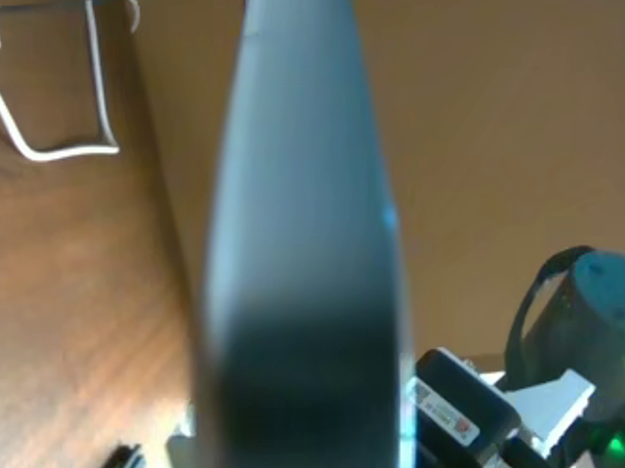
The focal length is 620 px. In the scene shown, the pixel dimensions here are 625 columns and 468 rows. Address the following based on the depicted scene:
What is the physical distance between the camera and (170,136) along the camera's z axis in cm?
98.1

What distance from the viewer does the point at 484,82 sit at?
89.0 cm

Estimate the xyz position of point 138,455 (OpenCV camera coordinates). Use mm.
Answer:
(-204, 261, 707)

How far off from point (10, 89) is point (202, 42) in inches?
16.14

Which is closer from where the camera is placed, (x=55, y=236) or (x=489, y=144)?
(x=55, y=236)

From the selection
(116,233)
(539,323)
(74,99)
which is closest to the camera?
(539,323)

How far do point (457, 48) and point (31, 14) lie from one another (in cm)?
56.1

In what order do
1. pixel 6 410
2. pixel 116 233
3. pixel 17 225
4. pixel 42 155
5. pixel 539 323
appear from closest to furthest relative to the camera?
1. pixel 539 323
2. pixel 6 410
3. pixel 17 225
4. pixel 42 155
5. pixel 116 233

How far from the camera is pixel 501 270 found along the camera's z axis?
920mm

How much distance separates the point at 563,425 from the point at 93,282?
579mm

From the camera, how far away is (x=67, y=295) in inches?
24.71

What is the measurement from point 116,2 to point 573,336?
2.751 feet

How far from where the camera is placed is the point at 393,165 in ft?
3.032

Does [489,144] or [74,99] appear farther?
[489,144]

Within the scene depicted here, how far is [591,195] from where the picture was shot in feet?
2.907

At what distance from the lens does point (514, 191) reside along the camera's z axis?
0.901 meters

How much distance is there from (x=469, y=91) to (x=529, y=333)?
658mm

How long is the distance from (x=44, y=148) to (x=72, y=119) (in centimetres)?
8.5

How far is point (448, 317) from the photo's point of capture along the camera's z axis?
37.22 inches

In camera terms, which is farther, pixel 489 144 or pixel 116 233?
pixel 489 144

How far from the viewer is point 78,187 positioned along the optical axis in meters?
0.691

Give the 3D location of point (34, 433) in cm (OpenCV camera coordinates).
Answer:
(-24.7, 17.7, 53.3)

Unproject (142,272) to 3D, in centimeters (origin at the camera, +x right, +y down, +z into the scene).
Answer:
(-23.2, 5.3, 83.3)
